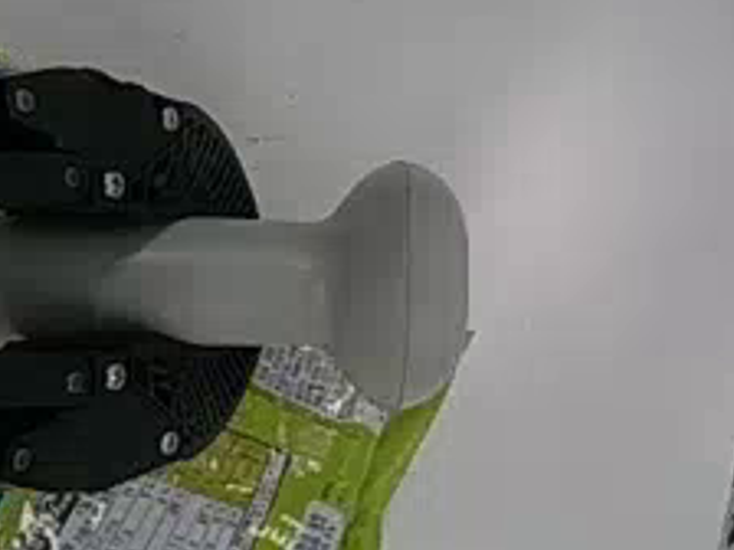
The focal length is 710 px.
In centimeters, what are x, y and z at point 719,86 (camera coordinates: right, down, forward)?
(25.1, -13.5, 47.5)

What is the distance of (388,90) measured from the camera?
345mm

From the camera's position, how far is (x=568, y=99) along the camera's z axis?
0.40m

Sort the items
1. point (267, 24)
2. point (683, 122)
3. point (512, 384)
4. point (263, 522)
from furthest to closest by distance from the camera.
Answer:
point (683, 122)
point (512, 384)
point (267, 24)
point (263, 522)

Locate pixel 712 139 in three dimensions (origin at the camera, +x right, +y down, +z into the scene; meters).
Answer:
(0.242, -0.096, 0.469)

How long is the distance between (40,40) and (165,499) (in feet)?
0.56

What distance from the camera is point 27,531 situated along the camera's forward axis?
0.22 metres

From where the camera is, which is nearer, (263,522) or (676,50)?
(263,522)

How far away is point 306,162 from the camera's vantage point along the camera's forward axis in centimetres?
32.3

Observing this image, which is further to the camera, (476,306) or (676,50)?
(676,50)

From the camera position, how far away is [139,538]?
8.98 inches

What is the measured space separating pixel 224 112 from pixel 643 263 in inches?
10.50

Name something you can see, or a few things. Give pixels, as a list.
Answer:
- scanner (407, 286)

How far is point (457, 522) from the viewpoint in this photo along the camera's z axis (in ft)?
1.15

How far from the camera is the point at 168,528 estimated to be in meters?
0.23

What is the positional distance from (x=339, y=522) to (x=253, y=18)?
0.690 ft

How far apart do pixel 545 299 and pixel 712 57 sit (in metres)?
0.24

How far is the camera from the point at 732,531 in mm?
1627
